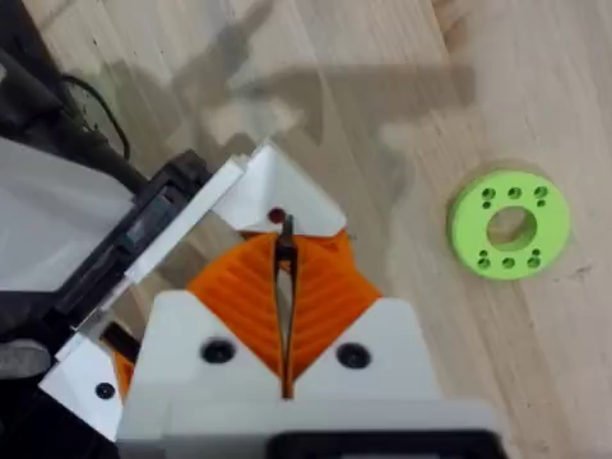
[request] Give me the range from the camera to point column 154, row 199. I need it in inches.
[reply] 7.8 inches
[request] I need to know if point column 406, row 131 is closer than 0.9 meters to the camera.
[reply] yes
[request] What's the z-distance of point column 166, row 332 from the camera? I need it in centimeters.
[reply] 13.9 centimeters
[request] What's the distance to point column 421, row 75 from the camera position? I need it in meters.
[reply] 0.363 meters
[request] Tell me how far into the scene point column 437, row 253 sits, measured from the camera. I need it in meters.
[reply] 0.404 meters
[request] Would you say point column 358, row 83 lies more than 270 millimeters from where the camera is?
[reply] yes
